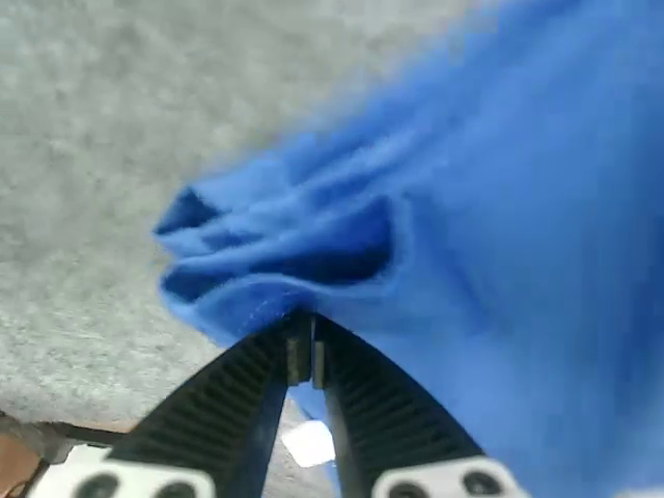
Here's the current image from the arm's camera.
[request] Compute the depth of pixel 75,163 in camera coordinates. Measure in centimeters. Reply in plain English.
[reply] Looks like 14 cm.
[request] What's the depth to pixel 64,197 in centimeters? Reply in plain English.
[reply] Maybe 15 cm.
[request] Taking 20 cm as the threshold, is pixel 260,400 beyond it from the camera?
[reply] No
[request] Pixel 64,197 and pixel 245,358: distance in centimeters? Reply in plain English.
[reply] I'd say 9 cm.
